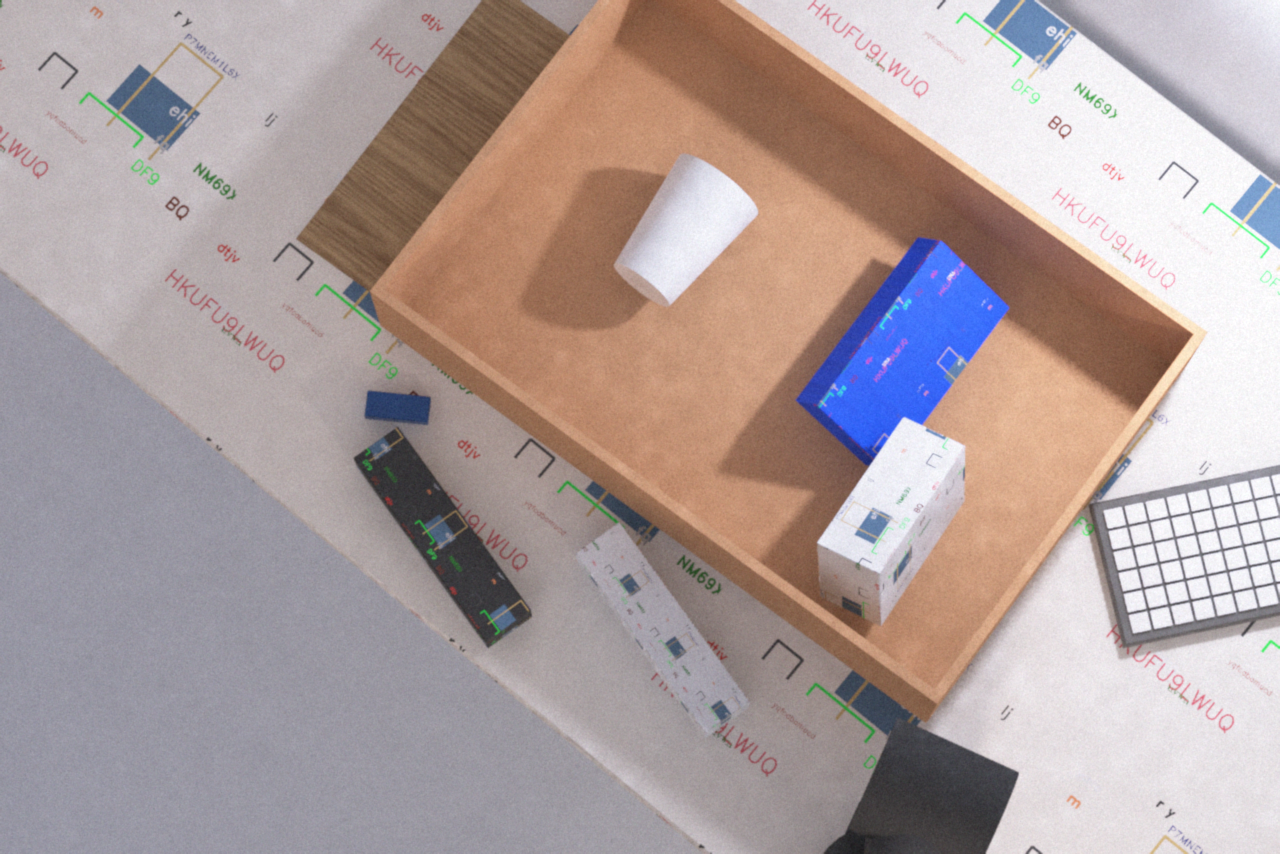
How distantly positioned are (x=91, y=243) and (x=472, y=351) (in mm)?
359

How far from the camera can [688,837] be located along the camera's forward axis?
3.000 meters

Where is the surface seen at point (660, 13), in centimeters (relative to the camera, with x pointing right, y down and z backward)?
(1.9, -37.7, -315.9)

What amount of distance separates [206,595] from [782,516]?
112.9cm

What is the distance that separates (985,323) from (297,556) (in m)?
1.200

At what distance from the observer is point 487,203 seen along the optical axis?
10.236 ft

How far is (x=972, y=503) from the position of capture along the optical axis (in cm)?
305.8

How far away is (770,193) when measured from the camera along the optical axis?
3122 mm

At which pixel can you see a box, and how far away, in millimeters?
(903,349), 3022 millimeters

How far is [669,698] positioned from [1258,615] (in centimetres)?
51.9

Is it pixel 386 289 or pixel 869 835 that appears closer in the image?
pixel 869 835

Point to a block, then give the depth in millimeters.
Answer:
(397, 407), 3069 millimeters

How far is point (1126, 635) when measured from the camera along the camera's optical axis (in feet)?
9.911

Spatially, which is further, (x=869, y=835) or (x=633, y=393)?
(x=633, y=393)

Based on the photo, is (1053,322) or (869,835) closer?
(869,835)

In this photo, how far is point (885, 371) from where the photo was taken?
9.898 ft

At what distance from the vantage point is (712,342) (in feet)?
10.143

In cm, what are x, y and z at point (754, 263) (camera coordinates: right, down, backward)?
(10.3, -14.7, -310.7)

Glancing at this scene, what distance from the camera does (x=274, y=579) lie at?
157.21 inches
